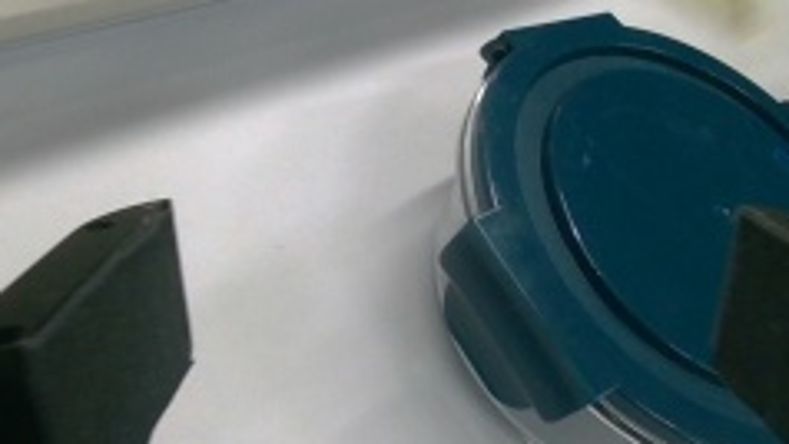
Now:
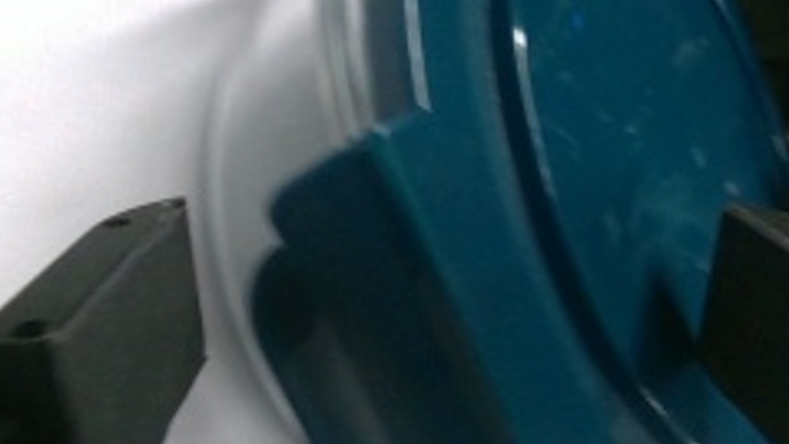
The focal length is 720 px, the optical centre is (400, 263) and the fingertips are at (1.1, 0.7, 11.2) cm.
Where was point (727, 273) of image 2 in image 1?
[743, 276]
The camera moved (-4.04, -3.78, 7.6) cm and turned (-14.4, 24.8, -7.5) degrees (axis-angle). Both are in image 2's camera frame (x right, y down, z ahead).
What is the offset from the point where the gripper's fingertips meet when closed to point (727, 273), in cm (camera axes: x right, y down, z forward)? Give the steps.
Same point in image 1: (743, 276)
Lens distortion: small
Without the rotation = (743, 276) rotated by (14.4, -24.8, 7.5) degrees = (418, 120)
Disparity in x = 418 - 727 = -309 px
Pixels from centre = 418 - 400 = 18 px
Depth = (focal length * move right - pixels from centre * move ahead) / disparity = (720 * (-4.04) - 18 * 7.6) / (-309) = (-2908.8 - 136.8) / (-309) = -3045.6 / (-309) = 9.9 cm
Right of the camera = (x - centre x) * depth / focal length = (727 - 400) * 9.9 / 720 = 4.5 cm
Down from the camera = (y - centre y) * depth / focal length = (273 - 263) * 9.9 / 720 = 0.1 cm
Offset = (right, down, depth) - fingertips = (4.5, 0.1, 9.9) - (1.1, 0.7, 11.2) = (3.4, -0.6, -1.3) cm
Would closing now pinch that exact spot? maybe
